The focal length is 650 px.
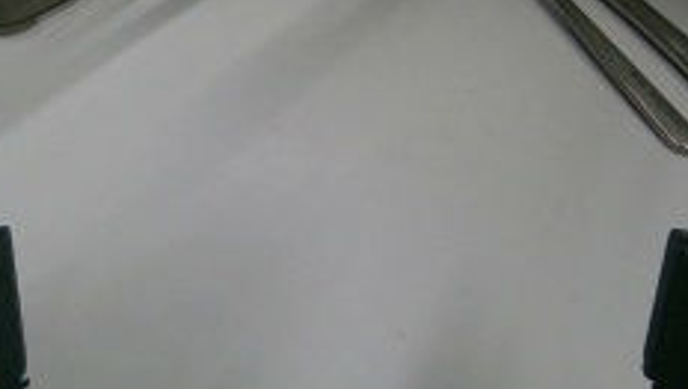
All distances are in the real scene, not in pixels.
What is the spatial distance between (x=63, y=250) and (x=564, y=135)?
0.527ft

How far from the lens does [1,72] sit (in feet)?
0.619

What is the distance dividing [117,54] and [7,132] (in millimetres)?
47

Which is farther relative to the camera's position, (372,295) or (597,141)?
(597,141)

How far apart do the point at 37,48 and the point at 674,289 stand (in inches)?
7.50

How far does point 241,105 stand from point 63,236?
0.231ft

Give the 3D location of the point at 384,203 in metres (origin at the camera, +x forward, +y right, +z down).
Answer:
(0.184, 0.011, 0.003)

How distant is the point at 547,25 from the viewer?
0.267 metres

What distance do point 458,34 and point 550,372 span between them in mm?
139

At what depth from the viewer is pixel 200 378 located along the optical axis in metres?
0.137

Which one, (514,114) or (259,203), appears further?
(514,114)

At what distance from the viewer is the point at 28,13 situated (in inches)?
7.93

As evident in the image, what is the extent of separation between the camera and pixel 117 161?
0.571ft

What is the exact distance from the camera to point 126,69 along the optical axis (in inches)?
7.91

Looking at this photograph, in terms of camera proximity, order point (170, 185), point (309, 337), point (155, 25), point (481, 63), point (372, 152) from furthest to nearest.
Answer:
1. point (481, 63)
2. point (155, 25)
3. point (372, 152)
4. point (170, 185)
5. point (309, 337)

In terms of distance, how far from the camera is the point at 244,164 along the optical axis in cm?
18.3

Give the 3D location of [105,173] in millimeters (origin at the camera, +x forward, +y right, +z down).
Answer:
(171, -65, -6)

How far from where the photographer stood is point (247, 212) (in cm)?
17.2

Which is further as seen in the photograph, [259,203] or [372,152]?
[372,152]

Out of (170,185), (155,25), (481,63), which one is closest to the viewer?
(170,185)

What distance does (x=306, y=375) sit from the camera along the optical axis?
0.143 m

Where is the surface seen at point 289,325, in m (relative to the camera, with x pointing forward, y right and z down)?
(0.151, -0.013, 0.031)

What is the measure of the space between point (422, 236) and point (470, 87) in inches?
2.89
